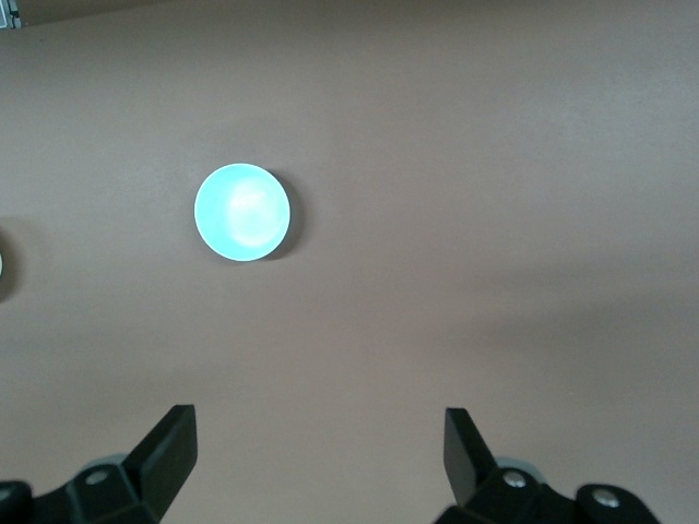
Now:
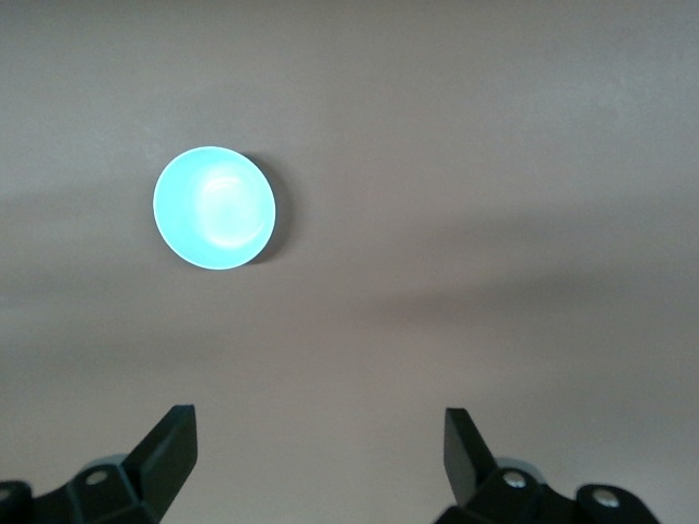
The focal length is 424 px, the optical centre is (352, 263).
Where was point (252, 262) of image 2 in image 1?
[268, 257]
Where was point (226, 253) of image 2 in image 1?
[247, 250]
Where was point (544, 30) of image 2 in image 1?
[501, 68]
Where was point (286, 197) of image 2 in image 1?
[299, 204]
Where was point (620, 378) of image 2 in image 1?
[588, 357]
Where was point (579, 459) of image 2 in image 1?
[557, 432]
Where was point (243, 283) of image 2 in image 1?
[263, 276]
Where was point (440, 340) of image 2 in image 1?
[428, 323]
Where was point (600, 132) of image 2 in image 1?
[553, 147]
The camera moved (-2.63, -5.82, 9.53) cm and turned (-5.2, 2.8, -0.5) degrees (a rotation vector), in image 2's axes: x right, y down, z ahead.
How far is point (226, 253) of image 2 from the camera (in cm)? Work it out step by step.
Match in image 1: (247, 250)
Lens distortion: small
Without the rotation = (247, 250) rotated by (5.2, -2.8, 0.5) degrees = (224, 210)
Disparity in y = 210 - 253 = -43 px
Pixels from centre = 210 - 263 = -53 px
Depth = (focal length * move down - pixels from centre * move ahead) / disparity = (424 * (-5.82) - (-53) * 9.53) / (-43) = (-2467.68 - (-505.09)) / (-43) = -1962.59 / (-43) = 45.6 cm
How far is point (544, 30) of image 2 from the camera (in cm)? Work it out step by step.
Match in image 1: (501, 68)
Lens distortion: small
Without the rotation = (501, 68) rotated by (5.2, -2.8, 0.5) degrees = (486, 24)
Disparity in x = 486 - 544 = -58 px
Pixels from centre = 486 - 352 = 134 px
Depth = (focal length * move right - pixels from centre * move ahead) / disparity = (424 * (-2.63) - 134 * 9.53) / (-58) = (-1115.12 - 1277.02) / (-58) = -2392.14 / (-58) = 41.2 cm
